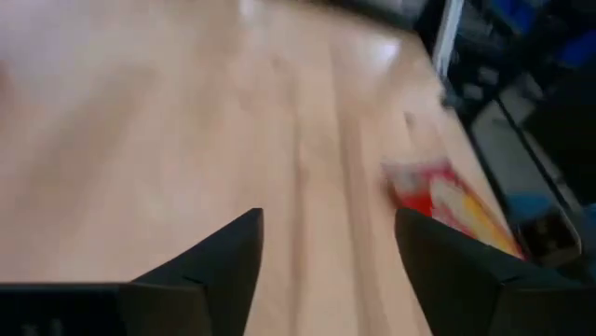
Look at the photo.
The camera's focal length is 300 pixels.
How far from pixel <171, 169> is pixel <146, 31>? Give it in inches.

8.0

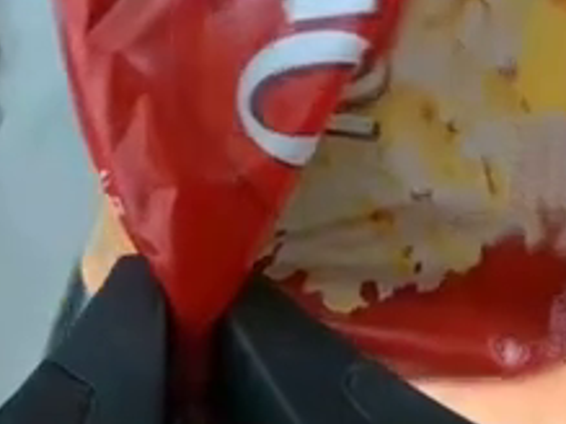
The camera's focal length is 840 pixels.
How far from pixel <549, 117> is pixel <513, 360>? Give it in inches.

1.3

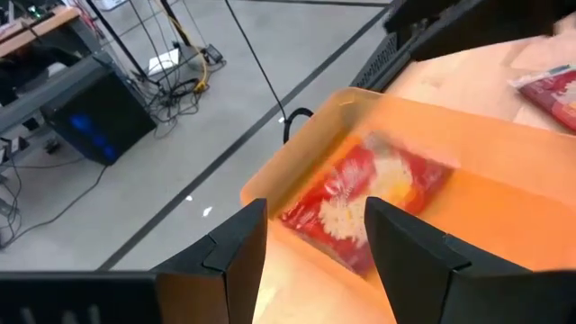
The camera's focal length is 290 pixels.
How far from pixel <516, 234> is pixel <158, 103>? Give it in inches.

101.4

